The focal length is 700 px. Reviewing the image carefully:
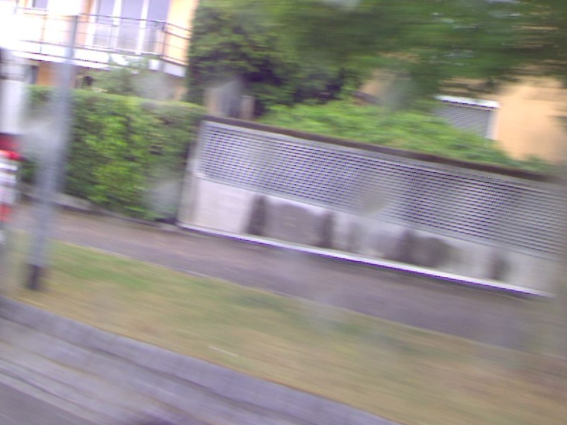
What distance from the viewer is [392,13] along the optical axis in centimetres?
520

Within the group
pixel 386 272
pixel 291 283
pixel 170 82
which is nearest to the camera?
pixel 291 283

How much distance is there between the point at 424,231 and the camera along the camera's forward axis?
32.2ft

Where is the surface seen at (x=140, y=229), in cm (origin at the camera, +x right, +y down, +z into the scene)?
(-232, 27, 1119)

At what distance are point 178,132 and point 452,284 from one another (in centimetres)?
463

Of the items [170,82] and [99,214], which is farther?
[170,82]

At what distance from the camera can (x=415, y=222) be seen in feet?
32.4

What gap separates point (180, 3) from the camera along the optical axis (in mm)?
19366

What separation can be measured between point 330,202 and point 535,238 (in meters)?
2.73

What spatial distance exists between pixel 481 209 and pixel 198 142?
174 inches

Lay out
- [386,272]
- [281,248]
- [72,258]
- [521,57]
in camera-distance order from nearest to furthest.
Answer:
[521,57] < [72,258] < [386,272] < [281,248]

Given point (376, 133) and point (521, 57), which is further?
point (376, 133)

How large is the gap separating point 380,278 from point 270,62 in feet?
14.5

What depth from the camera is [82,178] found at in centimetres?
1183

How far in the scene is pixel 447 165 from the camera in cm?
969

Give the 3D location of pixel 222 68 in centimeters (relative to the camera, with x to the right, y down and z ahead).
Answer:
(-109, -246, 1213)

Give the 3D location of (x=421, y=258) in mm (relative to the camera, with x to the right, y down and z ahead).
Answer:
(1845, 578, 9884)

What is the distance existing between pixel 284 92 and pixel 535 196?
201 inches

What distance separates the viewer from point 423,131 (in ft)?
37.1

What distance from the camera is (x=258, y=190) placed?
35.6ft

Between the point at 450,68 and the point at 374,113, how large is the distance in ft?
23.3

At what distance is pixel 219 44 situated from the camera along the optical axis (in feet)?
38.8

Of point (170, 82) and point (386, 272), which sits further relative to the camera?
point (170, 82)
